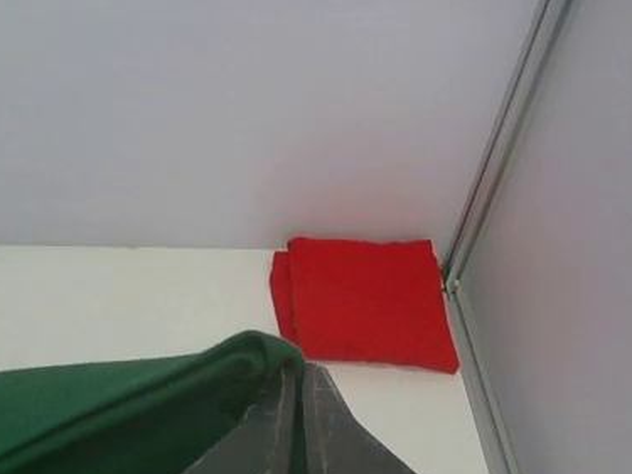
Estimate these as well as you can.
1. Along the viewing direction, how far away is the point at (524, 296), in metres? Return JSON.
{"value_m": 0.740}
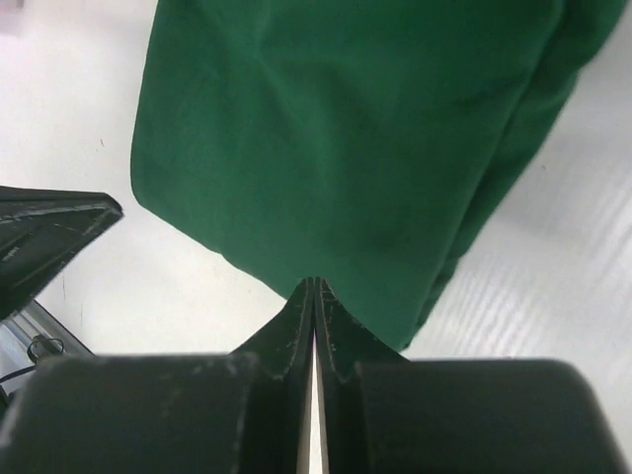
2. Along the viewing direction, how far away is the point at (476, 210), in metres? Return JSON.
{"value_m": 0.197}
